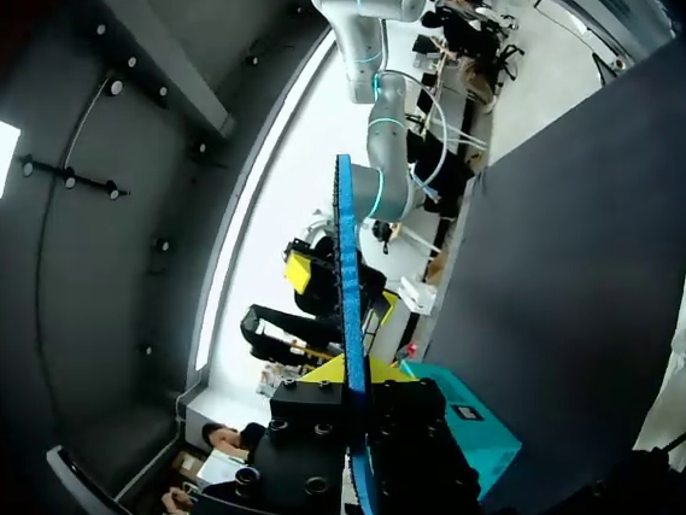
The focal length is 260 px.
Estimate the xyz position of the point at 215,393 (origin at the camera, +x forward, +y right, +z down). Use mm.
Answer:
(3119, -1972, 2051)

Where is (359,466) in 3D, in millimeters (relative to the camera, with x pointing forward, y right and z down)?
(72, 5, 78)

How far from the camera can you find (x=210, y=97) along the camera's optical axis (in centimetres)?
200.6

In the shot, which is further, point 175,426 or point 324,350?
point 175,426

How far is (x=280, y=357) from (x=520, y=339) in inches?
83.60

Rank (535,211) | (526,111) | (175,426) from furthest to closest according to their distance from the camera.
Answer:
(175,426)
(526,111)
(535,211)

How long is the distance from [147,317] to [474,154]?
15.323ft

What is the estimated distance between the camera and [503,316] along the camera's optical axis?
46.0 cm

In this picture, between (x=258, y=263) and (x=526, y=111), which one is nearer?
(x=526, y=111)

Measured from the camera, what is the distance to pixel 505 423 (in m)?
0.31

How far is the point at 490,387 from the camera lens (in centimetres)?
40.6

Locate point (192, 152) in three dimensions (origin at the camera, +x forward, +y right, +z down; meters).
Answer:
(2.567, -1.887, -1.289)

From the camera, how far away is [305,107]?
321.8cm

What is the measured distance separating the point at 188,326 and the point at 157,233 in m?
1.25

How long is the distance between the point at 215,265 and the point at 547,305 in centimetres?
311.3

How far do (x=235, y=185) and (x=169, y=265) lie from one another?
1.38 m

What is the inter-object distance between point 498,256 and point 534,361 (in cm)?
30.8

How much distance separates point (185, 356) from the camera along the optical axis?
2791 mm

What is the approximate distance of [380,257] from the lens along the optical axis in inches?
123.35

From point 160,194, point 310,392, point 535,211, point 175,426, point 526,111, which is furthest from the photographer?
point 175,426

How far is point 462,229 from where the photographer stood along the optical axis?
838 millimetres

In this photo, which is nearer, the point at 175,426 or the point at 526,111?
the point at 526,111

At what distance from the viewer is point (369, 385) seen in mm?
87
